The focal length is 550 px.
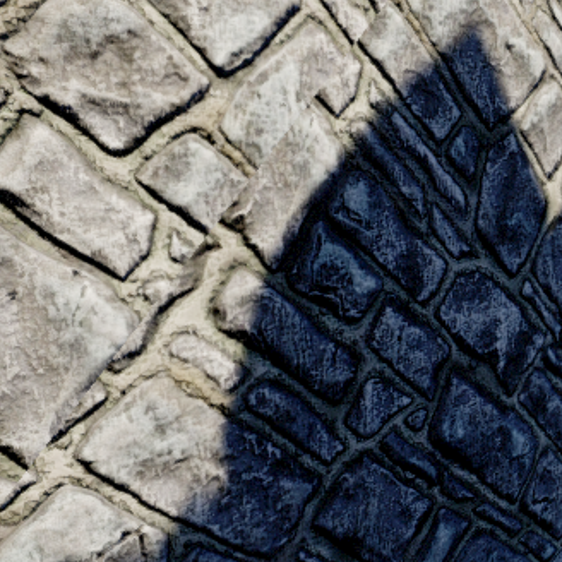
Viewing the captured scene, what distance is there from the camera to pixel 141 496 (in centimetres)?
272

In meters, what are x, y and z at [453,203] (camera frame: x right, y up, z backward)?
(1.13, 0.52, -3.42)

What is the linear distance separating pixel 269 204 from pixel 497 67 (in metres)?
1.93

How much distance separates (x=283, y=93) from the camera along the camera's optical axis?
267 centimetres

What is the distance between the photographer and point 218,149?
256 centimetres

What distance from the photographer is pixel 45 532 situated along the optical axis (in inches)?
99.7

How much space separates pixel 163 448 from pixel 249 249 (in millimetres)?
1017

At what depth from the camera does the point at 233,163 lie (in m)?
2.60

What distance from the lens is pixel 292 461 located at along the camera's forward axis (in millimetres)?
3119

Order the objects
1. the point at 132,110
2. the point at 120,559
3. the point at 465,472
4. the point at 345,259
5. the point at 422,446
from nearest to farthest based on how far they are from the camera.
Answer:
the point at 132,110, the point at 120,559, the point at 345,259, the point at 422,446, the point at 465,472

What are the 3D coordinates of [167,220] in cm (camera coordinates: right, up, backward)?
(-49, 28, -250)

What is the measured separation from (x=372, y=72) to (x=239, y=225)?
1.16 metres

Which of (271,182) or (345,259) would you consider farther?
(345,259)

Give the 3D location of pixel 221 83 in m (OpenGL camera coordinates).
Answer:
(-0.26, 0.92, -2.51)

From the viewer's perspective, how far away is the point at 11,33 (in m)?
2.09

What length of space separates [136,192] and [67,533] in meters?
1.50

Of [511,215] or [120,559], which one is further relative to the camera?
[511,215]

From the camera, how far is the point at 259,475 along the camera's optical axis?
119 inches

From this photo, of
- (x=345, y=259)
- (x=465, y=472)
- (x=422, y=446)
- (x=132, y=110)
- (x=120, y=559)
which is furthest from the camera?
(x=465, y=472)

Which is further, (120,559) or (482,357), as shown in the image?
(482,357)

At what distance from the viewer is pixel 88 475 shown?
8.45 ft

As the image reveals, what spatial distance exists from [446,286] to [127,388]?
2.04 m

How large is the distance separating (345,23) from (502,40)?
1337 millimetres
